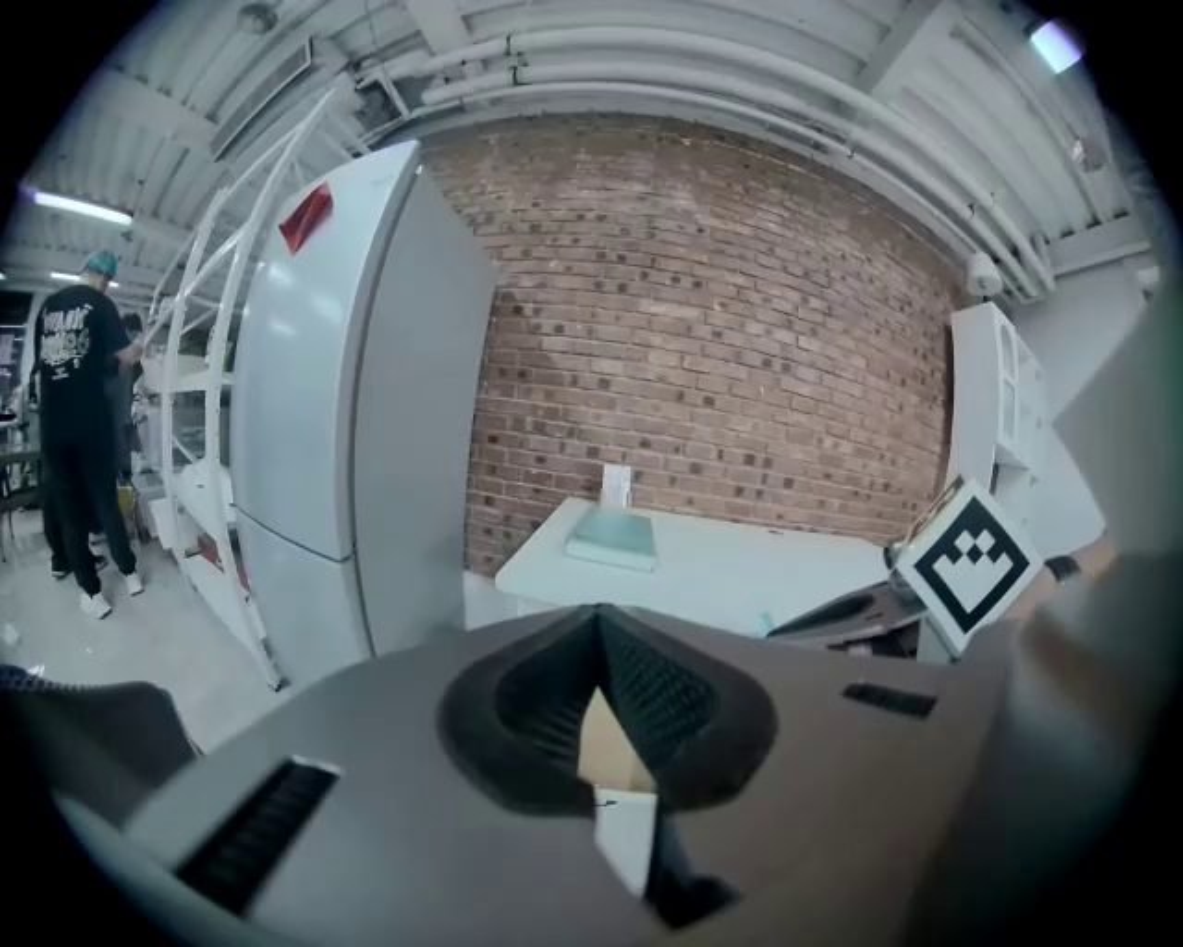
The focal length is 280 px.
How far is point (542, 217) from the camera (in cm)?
83.1
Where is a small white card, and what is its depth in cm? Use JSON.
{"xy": [616, 487], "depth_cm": 88.6}
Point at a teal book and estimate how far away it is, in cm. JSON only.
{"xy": [612, 539], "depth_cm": 53.6}
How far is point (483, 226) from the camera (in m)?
0.847
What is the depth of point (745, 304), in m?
0.832
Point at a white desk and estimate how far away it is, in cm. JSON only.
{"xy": [779, 570], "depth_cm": 55.8}
